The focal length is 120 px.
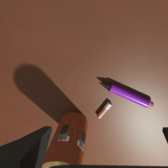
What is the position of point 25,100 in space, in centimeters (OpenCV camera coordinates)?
(-13.2, 3.7, 28.6)

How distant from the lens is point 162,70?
0.729 feet

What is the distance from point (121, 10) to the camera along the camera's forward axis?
0.194 meters

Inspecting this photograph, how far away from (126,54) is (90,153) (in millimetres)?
273

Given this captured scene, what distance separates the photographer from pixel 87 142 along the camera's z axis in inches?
12.44

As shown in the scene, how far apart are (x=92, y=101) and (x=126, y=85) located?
0.079m

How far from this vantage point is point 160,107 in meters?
0.252

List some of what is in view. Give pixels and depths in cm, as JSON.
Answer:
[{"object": "can", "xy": [68, 141], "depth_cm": 20.6}, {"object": "marker", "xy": [128, 95], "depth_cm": 23.3}, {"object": "battery", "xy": [104, 110], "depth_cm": 26.0}]

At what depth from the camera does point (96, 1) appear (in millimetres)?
194

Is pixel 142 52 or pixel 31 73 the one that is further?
pixel 31 73

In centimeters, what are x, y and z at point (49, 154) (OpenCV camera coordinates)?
(-5.1, 10.7, 19.0)

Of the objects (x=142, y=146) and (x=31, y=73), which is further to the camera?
(x=142, y=146)

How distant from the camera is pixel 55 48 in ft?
0.759

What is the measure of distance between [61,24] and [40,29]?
39mm

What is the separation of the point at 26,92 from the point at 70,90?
97 mm

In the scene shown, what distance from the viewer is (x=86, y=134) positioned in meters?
0.253

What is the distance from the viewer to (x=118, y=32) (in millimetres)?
207
